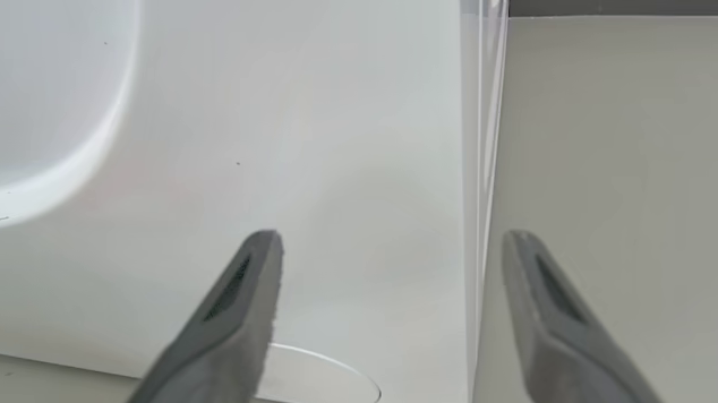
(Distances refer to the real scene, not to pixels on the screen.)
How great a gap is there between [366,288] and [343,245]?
1.34 inches

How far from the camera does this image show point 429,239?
0.219 meters

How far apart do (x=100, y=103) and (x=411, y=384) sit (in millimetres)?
234

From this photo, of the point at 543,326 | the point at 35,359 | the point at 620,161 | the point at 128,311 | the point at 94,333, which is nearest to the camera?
the point at 543,326

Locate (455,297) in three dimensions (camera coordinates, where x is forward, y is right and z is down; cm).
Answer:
(25.0, 4.4, 4.3)

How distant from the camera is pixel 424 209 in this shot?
0.206 metres

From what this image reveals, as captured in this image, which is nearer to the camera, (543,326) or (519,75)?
(543,326)

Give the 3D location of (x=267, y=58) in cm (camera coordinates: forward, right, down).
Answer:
(16.6, -2.7, -4.2)

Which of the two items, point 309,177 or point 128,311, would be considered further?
point 128,311

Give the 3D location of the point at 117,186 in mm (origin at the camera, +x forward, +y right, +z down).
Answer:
(235, -100, -6)

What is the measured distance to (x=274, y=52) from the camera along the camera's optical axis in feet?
0.540

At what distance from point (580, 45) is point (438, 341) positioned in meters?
0.549

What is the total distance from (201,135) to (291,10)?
0.067 metres

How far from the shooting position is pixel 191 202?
23.3 centimetres

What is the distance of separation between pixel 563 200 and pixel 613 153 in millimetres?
87

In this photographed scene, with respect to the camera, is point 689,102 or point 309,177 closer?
point 309,177

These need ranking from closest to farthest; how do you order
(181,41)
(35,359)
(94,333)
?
(181,41)
(94,333)
(35,359)

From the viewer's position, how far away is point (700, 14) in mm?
695

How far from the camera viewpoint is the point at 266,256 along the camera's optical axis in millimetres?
100

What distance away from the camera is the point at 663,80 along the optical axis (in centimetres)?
63.6

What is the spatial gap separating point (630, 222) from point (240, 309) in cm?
51.1

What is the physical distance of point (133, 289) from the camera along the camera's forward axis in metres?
0.315

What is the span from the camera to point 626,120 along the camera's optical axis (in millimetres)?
605
